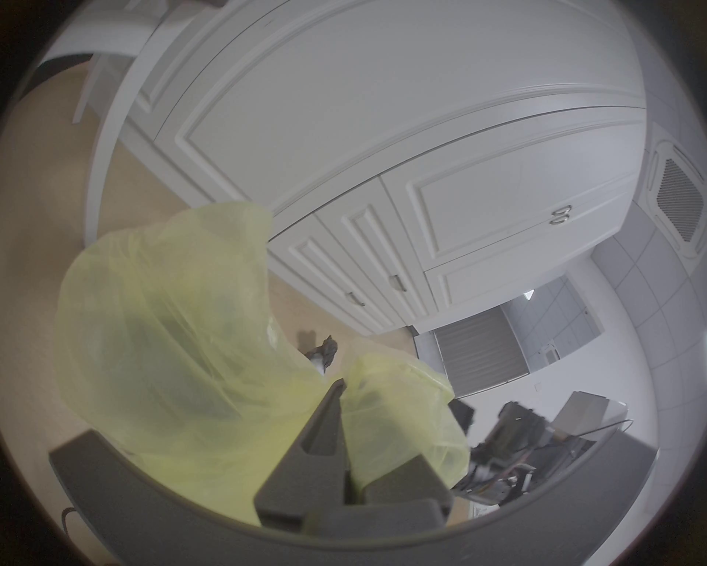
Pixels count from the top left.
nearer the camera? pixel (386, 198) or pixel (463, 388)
pixel (386, 198)
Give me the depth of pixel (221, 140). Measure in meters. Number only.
0.289
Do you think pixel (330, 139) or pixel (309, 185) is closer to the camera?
pixel (330, 139)
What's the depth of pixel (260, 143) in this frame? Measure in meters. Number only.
0.313
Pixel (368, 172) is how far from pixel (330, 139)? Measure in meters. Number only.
0.109
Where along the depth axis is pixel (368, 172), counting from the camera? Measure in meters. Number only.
0.386
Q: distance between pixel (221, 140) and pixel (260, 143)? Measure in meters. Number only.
0.088
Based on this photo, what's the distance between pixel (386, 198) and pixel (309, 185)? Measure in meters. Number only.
0.185
